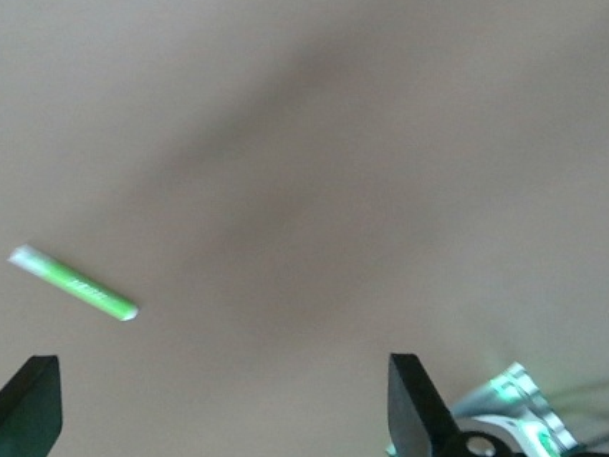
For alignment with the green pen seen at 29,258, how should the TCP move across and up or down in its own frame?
21.6 centimeters to the left and 7.0 centimeters down.

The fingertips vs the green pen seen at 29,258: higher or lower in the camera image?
Lower.

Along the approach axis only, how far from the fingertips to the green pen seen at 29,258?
Approximately 36.9 centimeters.

